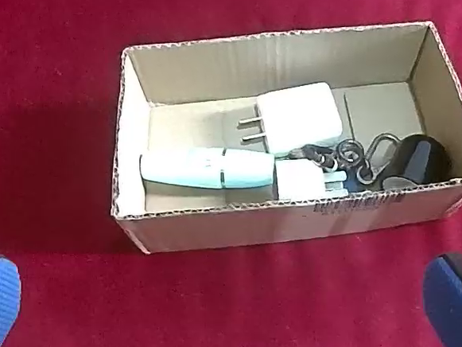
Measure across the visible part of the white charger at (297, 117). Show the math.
Real span ≈ 7.6 cm
Edges: (240, 129), (339, 110)
Apparent span = √((339 - 240)² + (129 - 110)²) = 101 px
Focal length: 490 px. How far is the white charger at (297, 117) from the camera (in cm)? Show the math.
Distance = focal length × real span / apparent span = 490 × 7.6 / 101 = 36.9 cm
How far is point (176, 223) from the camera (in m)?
0.288
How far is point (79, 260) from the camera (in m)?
0.331
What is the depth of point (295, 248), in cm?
32.1
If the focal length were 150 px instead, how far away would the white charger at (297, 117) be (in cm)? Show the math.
Distance = focal length × real span / apparent span = 150 × 7.6 / 101 = 11.3 cm
